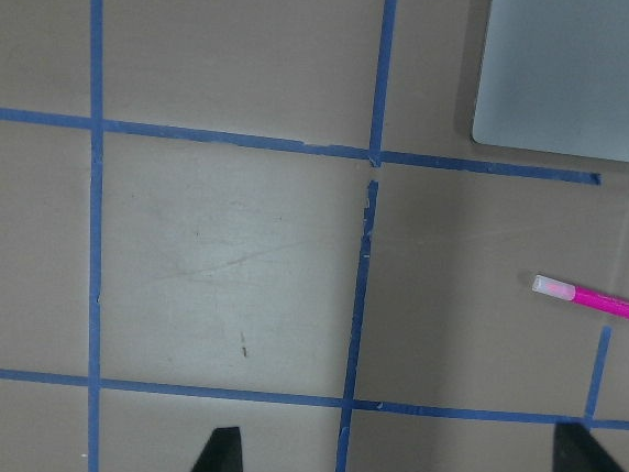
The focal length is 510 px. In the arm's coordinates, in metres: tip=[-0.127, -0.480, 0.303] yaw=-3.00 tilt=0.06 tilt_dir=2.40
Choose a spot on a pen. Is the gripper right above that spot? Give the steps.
Pen: at (599, 302)
Where the gripper would land: (357, 260)
Offset right in the image ≈ 0.225 m
Offset up in the image ≈ -0.044 m
Image right, in the arm's axes = (cos(yaw), sin(yaw)) = (cos(-3.00), sin(-3.00)) = (-0.990, -0.141)
Image up, in the arm's axes = (-sin(yaw), cos(yaw)) = (0.141, -0.990)
Move = offset right * image right + offset up * image up = 0.225 * (-0.990, -0.141) + (-0.044) * (0.141, -0.990) = (-0.229, 0.012) m
Goal = tip + move = (-0.127, -0.480) + (-0.229, 0.012) = (-0.356, -0.468) m
Length of the move = sqrt((-0.229)^2 + 0.012^2) = 0.229 m
Lined up (within 0.02 m)? 0.229 >= 0.02, so no
